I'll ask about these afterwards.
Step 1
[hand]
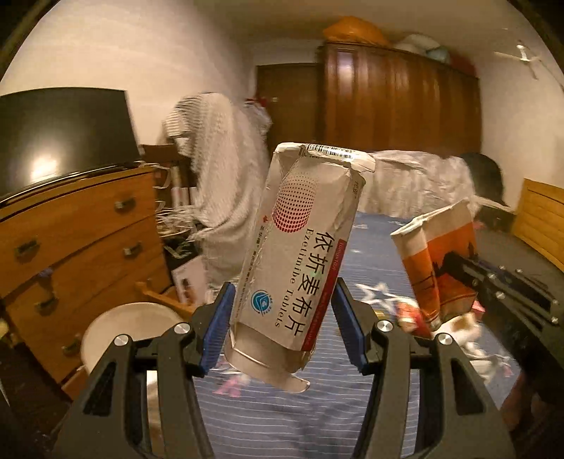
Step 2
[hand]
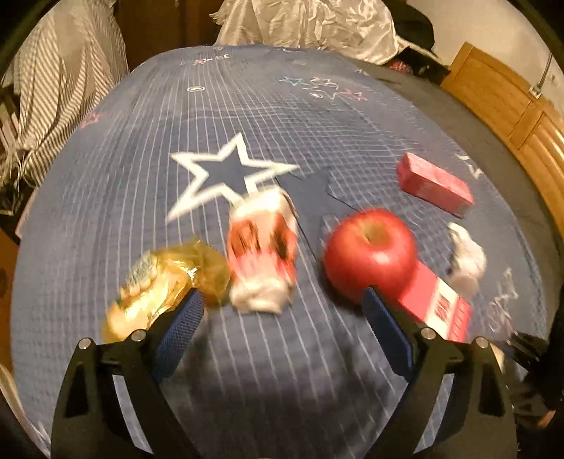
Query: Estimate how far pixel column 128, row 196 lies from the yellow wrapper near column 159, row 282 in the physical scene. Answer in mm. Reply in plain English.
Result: Pixel column 128, row 196 lies at a distance from the yellow wrapper near column 159, row 282 of about 131 mm.
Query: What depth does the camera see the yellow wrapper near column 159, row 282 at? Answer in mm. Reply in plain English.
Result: The yellow wrapper near column 159, row 282 has a depth from the camera of 115 mm.
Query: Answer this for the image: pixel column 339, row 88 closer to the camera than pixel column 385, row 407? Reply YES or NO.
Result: NO
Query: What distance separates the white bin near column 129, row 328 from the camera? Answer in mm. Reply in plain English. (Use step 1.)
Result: The range from the camera to the white bin near column 129, row 328 is 358 mm.
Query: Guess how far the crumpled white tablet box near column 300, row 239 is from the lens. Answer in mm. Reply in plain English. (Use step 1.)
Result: The crumpled white tablet box near column 300, row 239 is at a depth of 103 mm.
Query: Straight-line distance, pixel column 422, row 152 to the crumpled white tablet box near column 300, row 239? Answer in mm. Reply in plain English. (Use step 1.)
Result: Pixel column 422, row 152 and the crumpled white tablet box near column 300, row 239 are 2239 mm apart.
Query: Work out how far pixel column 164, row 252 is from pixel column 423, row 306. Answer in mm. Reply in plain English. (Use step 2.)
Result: The distance of pixel column 164, row 252 from pixel column 423, row 306 is about 199 mm.
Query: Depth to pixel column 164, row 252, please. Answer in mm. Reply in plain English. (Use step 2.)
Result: The depth of pixel column 164, row 252 is 125 mm.
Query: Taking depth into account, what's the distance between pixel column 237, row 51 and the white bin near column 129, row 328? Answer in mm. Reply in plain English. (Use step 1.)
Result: Taking depth into account, pixel column 237, row 51 and the white bin near column 129, row 328 are 2782 mm apart.
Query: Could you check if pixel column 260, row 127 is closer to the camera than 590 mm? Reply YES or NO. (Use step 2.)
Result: YES
